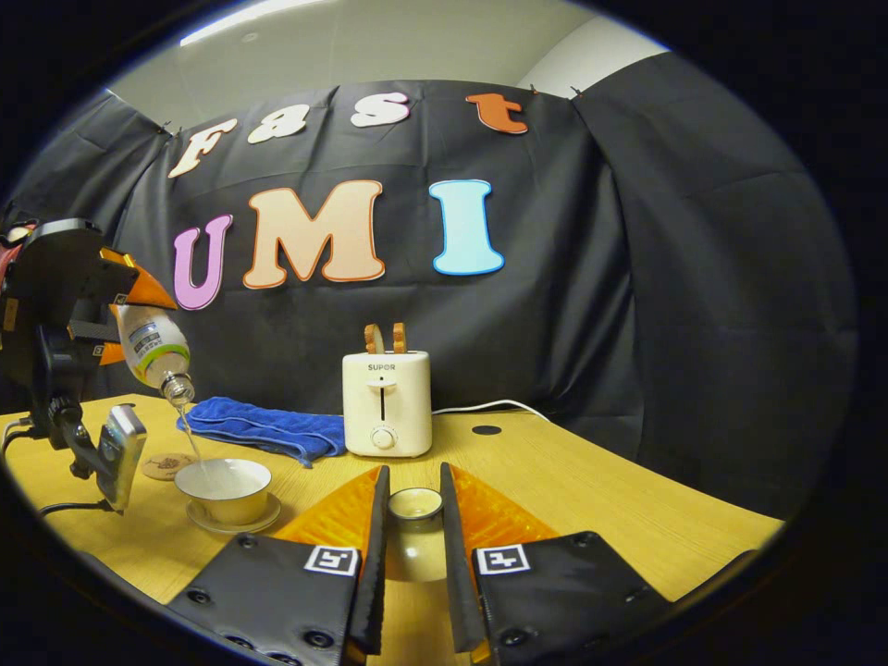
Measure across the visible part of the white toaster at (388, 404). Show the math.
True size ≈ 13.2 cm
Edges: (343, 406), (430, 403)
Size in pixels = sqrt((430 - 343)^2 + (406 - 403)^2) = 87 px
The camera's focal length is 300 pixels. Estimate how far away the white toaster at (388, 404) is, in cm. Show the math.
Depth = focal length * true size / size in pixels = 300 * 13.2 / 87 = 45.5 cm
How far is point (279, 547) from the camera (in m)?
0.058
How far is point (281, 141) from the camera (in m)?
0.788
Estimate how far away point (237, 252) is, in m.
0.777
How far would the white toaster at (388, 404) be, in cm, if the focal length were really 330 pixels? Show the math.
Depth = focal length * true size / size in pixels = 330 * 13.2 / 87 = 50.1 cm
